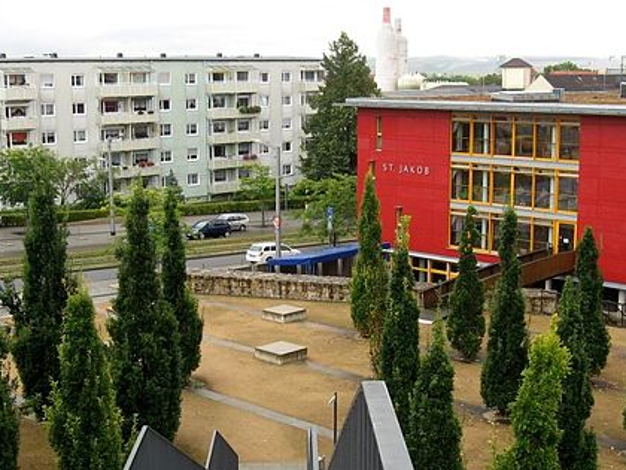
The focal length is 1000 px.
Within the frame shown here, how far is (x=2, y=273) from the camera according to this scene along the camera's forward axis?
141ft

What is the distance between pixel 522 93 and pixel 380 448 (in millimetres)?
42986

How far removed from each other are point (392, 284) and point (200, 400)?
6.52 m

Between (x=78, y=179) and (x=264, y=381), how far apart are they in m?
40.4

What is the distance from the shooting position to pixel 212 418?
74.6ft

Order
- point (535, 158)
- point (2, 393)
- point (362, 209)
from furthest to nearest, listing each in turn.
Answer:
point (535, 158), point (362, 209), point (2, 393)

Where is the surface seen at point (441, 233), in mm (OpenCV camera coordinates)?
(5378, -59, 41697)

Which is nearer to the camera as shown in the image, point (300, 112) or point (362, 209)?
point (362, 209)

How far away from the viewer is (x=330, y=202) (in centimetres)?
5065

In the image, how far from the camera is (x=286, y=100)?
78299mm

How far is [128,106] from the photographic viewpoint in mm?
68651

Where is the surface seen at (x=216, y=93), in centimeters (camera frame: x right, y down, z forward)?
(-704, -1036, 7316)

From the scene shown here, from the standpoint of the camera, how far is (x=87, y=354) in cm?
1401

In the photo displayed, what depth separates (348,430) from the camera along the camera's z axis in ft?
19.5

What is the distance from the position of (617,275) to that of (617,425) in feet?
48.9

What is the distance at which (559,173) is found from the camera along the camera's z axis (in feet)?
123

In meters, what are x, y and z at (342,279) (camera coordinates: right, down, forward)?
(1.05, 1.62, 36.14)

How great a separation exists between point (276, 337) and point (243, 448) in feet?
30.5

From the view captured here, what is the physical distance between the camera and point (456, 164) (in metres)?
41.0

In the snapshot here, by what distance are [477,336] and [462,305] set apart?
3.35 feet

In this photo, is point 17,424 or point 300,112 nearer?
point 17,424

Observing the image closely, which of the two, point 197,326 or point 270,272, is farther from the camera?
point 270,272

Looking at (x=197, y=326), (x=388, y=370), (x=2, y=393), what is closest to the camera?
(x=2, y=393)
